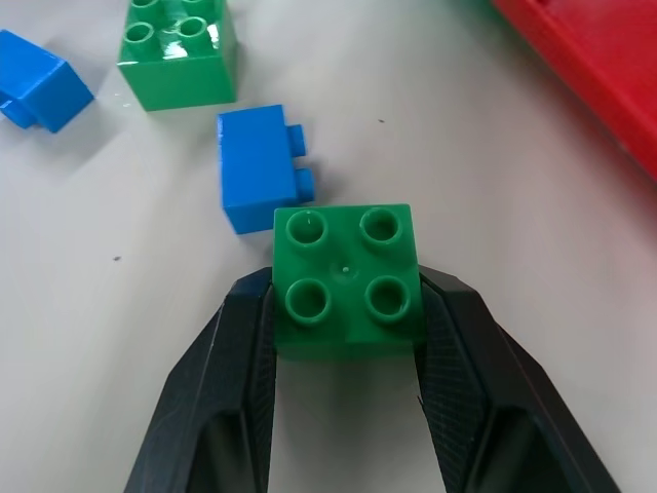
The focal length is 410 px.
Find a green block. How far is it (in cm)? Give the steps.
Position in the image: (345, 261)
Edges: (273, 284), (419, 279)
Size in pixels = sqrt((419 - 273)**2 + (284 - 279)**2) = 146 px
True size ~ 2.9 cm
Depth = focal length * true size / size in pixels = 410 * 2.9 / 146 = 8.1 cm
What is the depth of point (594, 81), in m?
0.104
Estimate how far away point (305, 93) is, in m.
0.140
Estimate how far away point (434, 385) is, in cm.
7.3
